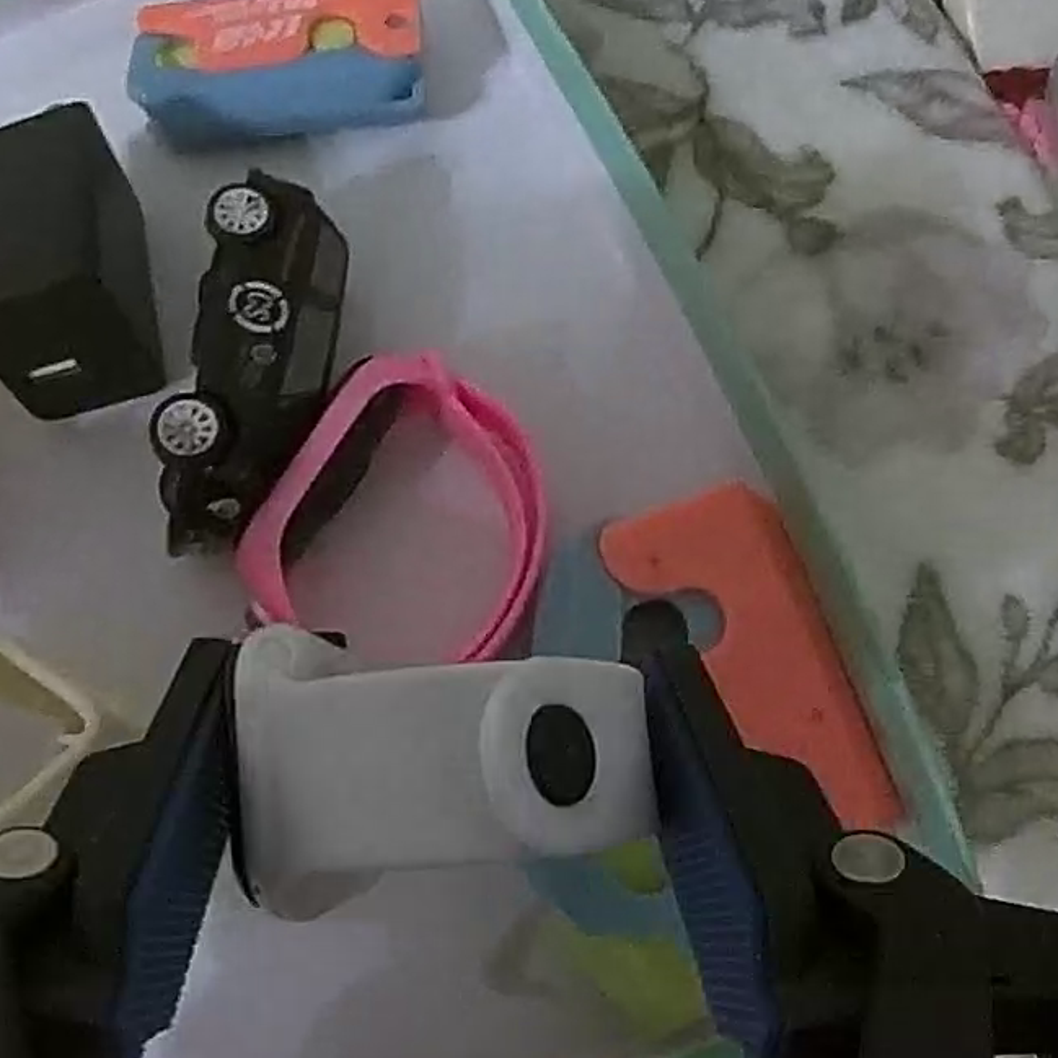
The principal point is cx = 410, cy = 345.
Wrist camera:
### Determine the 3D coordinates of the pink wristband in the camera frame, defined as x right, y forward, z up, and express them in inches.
(-0.1, 7.2, -0.8)

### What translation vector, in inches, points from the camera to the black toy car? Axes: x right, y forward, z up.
(-1.2, 6.6, 0.4)

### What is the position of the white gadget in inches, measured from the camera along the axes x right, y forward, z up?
(-0.1, 3.4, -1.4)

